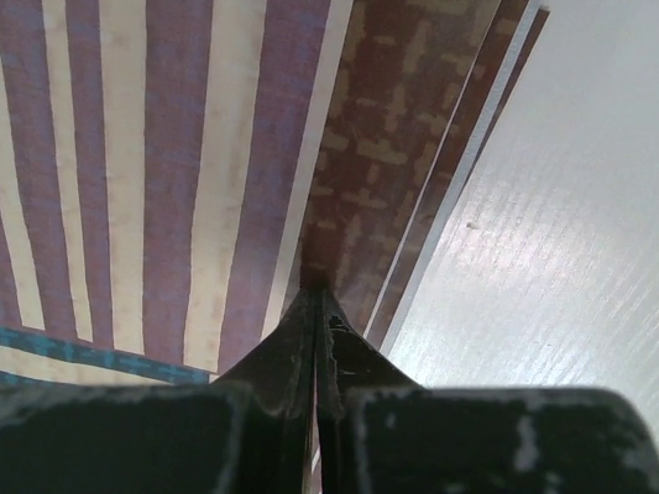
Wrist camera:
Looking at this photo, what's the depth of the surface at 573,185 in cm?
12.2cm.
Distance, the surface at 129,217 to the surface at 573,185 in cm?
I'd say 12.0cm.
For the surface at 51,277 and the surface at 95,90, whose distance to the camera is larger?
That's the surface at 51,277.
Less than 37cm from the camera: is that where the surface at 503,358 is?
yes
